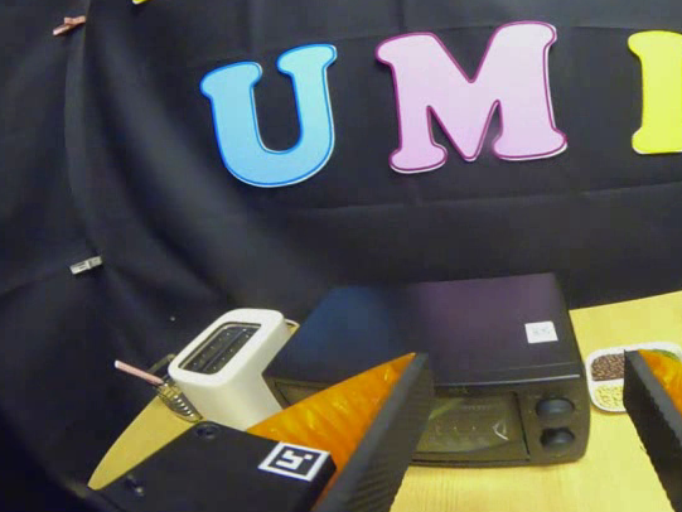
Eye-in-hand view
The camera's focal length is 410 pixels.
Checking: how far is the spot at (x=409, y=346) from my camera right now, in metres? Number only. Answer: 0.416
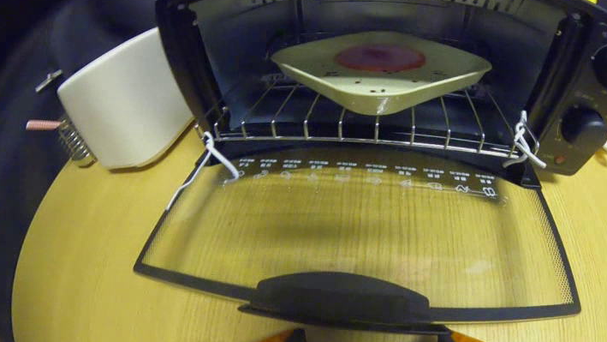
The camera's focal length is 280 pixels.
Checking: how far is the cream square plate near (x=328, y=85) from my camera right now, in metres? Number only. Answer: 0.172
